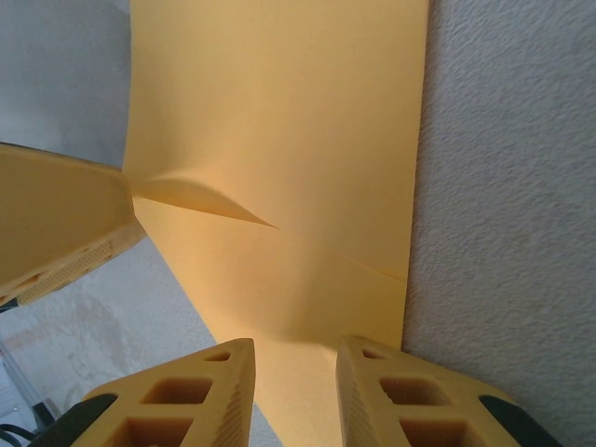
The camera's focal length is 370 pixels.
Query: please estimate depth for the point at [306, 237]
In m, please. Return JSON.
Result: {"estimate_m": 0.092}
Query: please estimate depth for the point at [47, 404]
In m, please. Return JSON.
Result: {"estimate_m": 0.421}
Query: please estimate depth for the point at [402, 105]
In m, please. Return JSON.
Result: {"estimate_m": 0.069}
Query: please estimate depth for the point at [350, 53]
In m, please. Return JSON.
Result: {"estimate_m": 0.073}
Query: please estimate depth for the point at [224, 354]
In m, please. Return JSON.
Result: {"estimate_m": 0.082}
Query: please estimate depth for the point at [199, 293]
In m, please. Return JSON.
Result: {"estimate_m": 0.129}
